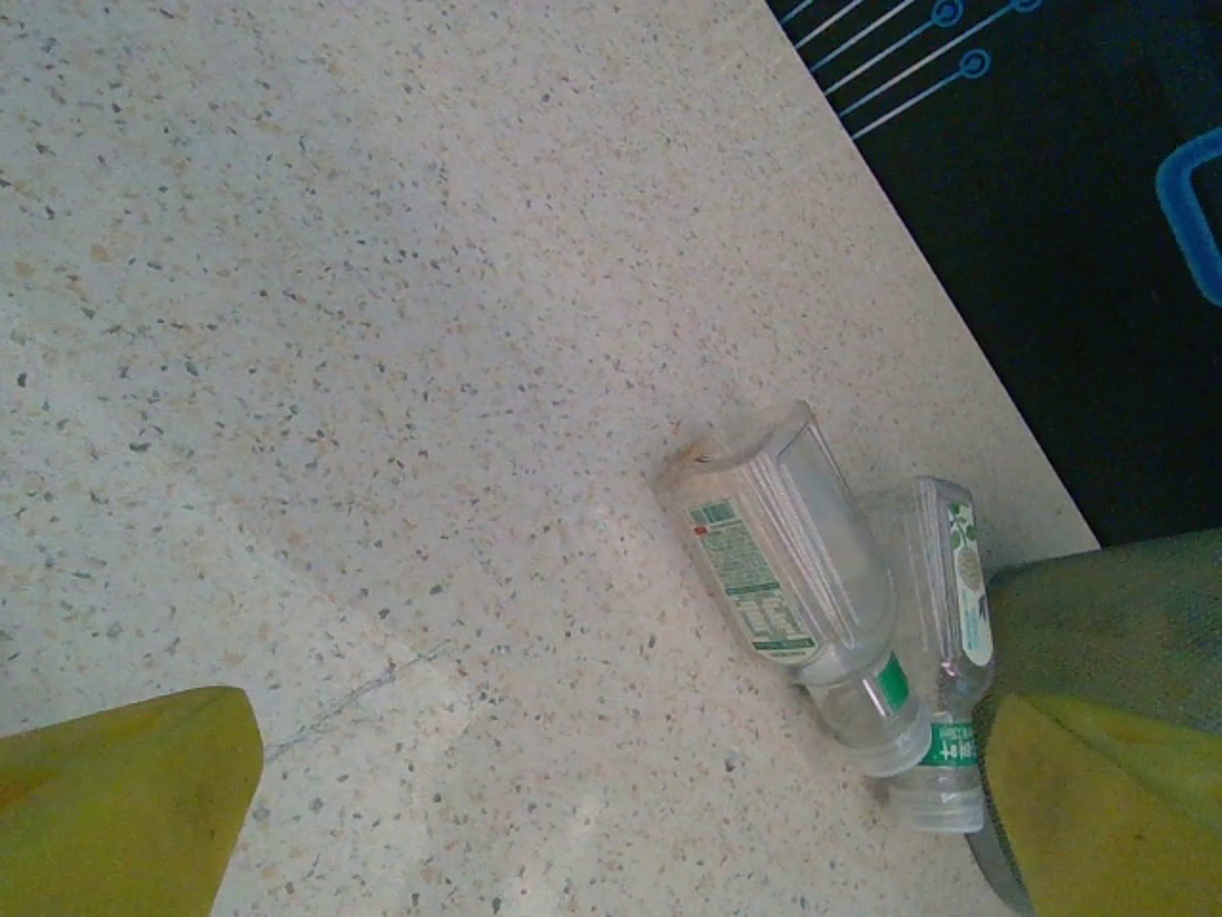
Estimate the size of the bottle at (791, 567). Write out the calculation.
True size ≈ 16.1 cm
Opposite edges: (724, 433), (894, 773)
Size in the image = √((894 - 724)² + (773 - 433)²) = 380 px
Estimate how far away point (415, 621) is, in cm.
22.8
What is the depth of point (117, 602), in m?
0.18
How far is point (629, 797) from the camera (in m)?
0.27
